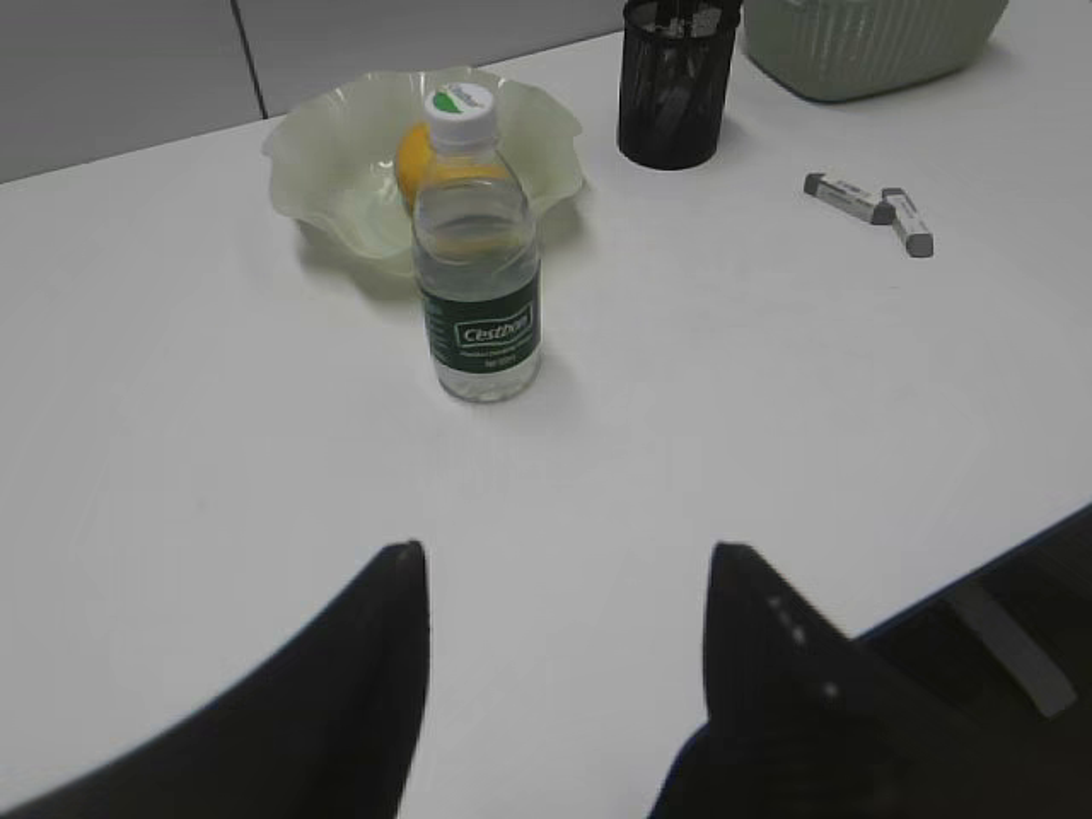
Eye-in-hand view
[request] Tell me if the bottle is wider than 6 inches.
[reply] No.
